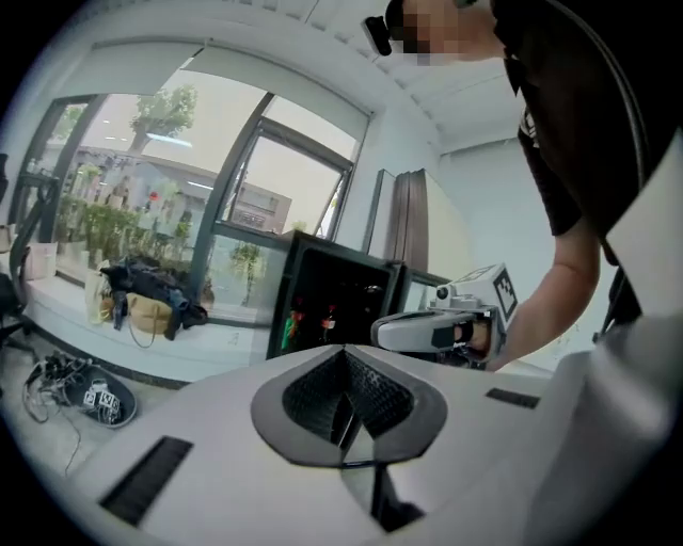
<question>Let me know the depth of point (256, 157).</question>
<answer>about 100.5 cm</answer>
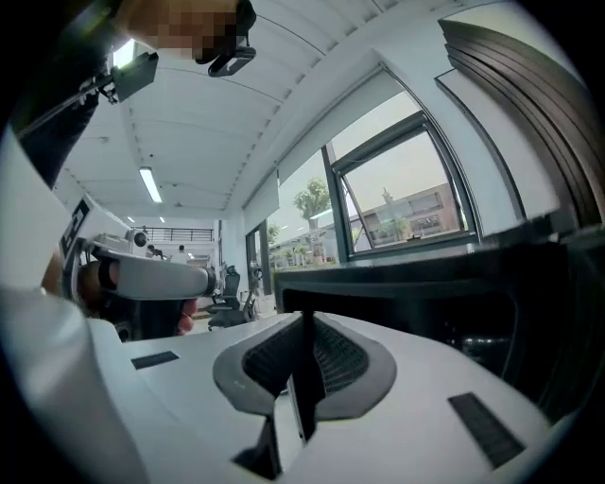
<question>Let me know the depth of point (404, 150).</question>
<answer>about 81.1 cm</answer>
